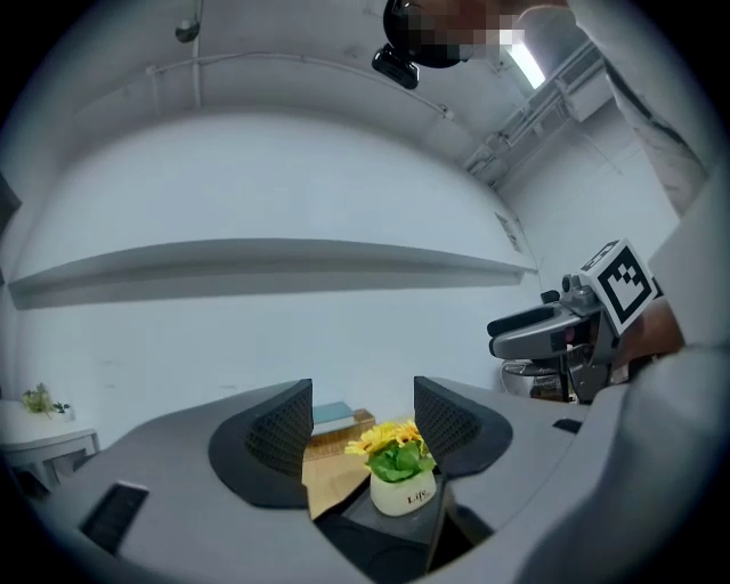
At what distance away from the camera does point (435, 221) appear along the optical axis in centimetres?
101.0

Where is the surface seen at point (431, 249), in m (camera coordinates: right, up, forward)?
(0.368, 0.238, 0.881)

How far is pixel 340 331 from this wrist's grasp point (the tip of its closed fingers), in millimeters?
617

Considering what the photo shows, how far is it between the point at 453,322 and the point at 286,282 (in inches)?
37.30

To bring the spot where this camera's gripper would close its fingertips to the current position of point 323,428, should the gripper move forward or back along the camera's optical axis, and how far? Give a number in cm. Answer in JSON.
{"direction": "forward", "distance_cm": 30.0}

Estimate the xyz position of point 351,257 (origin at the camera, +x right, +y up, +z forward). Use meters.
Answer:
(-0.057, 0.172, 0.814)

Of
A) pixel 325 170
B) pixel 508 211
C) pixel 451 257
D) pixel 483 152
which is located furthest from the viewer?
pixel 508 211

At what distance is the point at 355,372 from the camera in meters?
0.669

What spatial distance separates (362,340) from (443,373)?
0.496m

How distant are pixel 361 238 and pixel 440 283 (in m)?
0.629

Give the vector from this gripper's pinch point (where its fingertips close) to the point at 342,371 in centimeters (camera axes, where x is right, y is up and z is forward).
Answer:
(-9.2, -26.2, 54.3)

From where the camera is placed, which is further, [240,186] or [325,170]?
[325,170]

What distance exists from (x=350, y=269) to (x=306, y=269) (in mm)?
213

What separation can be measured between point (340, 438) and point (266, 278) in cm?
65.5

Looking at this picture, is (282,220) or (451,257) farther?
(451,257)

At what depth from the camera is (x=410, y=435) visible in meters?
0.256

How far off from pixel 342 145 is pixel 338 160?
239 millimetres

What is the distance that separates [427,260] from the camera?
39.24 inches

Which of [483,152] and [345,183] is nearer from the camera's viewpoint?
[345,183]

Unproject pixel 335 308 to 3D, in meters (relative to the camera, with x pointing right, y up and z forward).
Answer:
(-0.121, -0.067, 0.735)

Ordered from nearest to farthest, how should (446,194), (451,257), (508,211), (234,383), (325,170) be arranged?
(234,383) < (325,170) < (451,257) < (446,194) < (508,211)

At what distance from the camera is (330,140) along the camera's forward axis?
951mm

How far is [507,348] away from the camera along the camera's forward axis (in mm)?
137

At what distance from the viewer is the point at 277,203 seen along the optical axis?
626mm

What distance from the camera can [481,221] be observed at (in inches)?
54.37

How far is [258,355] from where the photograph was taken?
558mm

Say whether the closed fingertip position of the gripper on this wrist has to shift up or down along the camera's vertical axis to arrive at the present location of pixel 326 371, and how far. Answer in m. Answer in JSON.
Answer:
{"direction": "down", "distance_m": 0.254}
